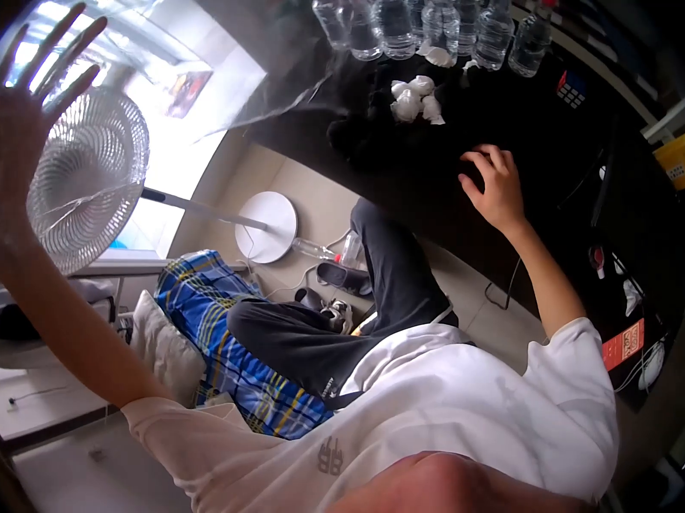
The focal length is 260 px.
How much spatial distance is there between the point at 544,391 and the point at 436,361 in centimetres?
26.2

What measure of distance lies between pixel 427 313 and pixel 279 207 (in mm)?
941

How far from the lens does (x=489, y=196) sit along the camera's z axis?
1.139 ft

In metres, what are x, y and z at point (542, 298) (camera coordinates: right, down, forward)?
(0.316, 0.061, 0.325)

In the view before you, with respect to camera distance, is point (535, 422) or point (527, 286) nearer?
point (535, 422)

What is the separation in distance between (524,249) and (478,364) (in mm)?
212

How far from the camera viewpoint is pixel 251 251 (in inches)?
49.56

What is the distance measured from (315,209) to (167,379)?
3.169 ft

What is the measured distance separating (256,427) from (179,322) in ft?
1.491

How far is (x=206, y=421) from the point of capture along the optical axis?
23.3cm

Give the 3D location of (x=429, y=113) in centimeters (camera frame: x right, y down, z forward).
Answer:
(14.6, -24.4, 38.1)

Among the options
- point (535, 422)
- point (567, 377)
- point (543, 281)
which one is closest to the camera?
point (535, 422)

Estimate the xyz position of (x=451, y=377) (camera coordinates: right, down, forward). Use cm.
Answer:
(19.2, 21.0, 39.9)

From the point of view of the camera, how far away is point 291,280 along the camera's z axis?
1247mm

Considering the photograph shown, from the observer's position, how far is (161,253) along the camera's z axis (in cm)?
130.5

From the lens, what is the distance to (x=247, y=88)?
114.6cm

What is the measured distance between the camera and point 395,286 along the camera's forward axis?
0.590m

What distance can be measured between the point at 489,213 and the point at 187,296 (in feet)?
2.896

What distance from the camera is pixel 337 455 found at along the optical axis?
25.4 centimetres

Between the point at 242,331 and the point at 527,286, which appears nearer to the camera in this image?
the point at 527,286

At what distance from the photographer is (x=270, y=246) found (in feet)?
4.080

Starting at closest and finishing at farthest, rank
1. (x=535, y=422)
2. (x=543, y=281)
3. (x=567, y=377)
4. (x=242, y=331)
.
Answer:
(x=535, y=422), (x=567, y=377), (x=543, y=281), (x=242, y=331)
